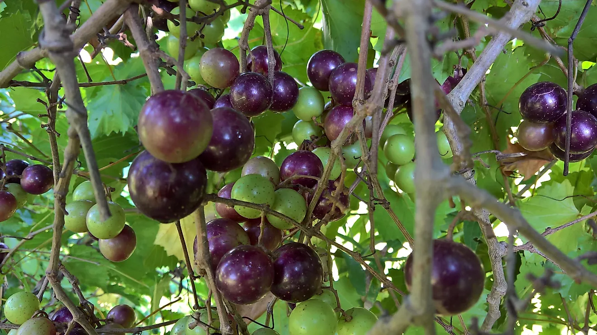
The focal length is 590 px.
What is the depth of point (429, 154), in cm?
14.3
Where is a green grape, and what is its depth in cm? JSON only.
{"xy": [253, 193], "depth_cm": 26.8}
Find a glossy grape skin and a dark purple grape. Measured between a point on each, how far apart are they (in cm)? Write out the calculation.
Glossy grape skin: at (452, 277), depth ≈ 17.4 cm
Dark purple grape: at (166, 187), depth ≈ 18.6 cm
Gap in the image plane ≈ 9.1 cm
Depth gap = 18.6 - 17.4 = 1.2 cm
Straight-line distance = √(gap in the image plane² + depth gap²) = √(9.1² + 1.2²) = 9.2 cm
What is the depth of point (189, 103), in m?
0.177
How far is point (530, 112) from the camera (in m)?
0.327
